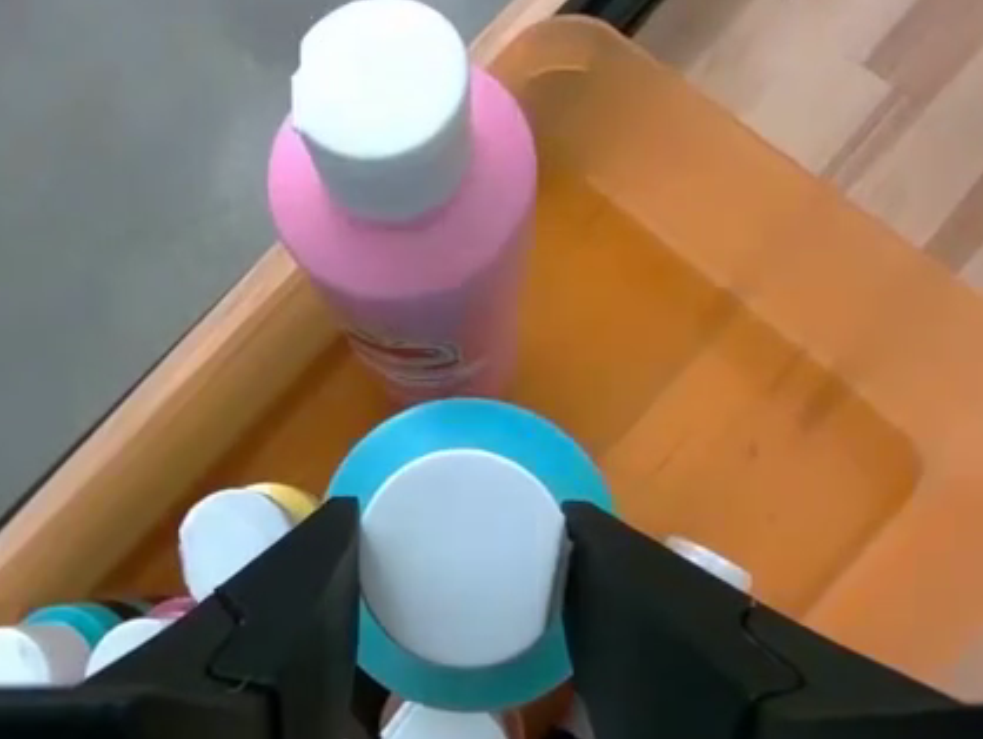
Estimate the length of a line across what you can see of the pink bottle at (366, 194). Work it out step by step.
Actual size ≈ 4.6 cm
Opposite edges: (269, 182), (531, 215)
Apparent size = √((531 − 269)² + (215 − 182)²) = 264 px
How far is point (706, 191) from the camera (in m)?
0.234
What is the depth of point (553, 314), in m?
0.265
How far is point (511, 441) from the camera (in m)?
0.114
